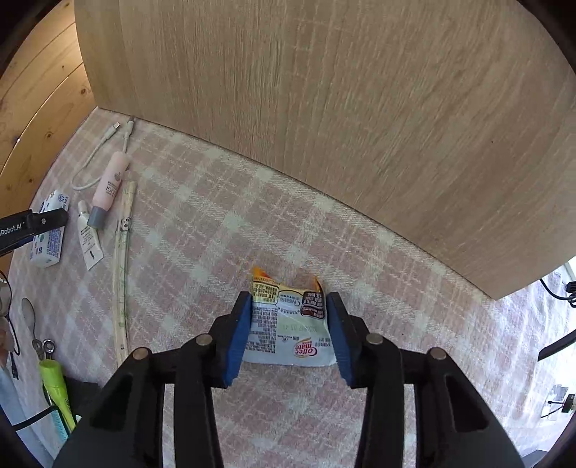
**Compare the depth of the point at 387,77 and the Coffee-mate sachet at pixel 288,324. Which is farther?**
Coffee-mate sachet at pixel 288,324

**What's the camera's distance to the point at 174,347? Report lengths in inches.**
4.7

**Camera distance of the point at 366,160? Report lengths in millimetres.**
112

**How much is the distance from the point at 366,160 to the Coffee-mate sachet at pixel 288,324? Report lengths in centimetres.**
9.8

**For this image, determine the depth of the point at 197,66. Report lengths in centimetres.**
10.5

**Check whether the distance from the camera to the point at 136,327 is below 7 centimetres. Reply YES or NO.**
NO

